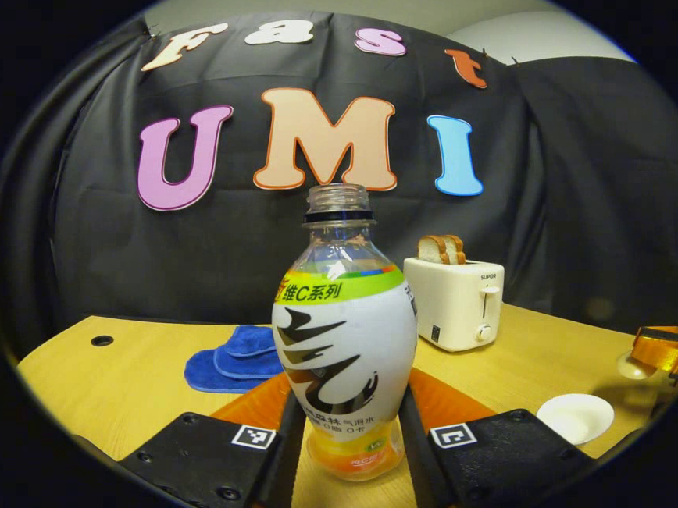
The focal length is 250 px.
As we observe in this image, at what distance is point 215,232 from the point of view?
45.3 centimetres

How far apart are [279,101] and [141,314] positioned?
0.616m

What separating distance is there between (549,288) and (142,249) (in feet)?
3.889

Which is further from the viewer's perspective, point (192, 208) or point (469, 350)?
point (192, 208)

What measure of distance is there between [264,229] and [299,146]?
20.7 centimetres

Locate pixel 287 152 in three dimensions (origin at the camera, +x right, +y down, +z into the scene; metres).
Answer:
(-0.106, -0.234, 0.463)

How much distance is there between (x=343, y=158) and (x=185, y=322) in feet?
1.722

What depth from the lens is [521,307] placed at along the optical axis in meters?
0.687

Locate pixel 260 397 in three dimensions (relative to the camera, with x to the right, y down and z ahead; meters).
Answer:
(-0.037, 0.074, 0.092)

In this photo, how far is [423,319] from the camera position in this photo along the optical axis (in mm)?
370

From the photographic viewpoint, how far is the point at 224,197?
448 millimetres

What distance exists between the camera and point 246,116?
1.441ft

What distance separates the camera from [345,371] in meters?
0.070

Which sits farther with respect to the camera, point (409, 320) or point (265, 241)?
point (265, 241)

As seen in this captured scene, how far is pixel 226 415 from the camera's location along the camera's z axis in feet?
0.240

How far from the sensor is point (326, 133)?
18.97 inches

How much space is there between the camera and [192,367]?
239 mm

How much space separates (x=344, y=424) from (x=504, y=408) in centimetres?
21.9

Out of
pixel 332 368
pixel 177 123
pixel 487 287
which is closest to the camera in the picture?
pixel 332 368

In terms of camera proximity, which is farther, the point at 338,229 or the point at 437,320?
the point at 437,320

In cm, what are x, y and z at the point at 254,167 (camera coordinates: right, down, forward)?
(-17.2, -19.7, 45.6)

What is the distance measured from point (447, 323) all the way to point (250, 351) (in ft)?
0.858

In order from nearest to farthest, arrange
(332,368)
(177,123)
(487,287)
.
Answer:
(332,368)
(487,287)
(177,123)
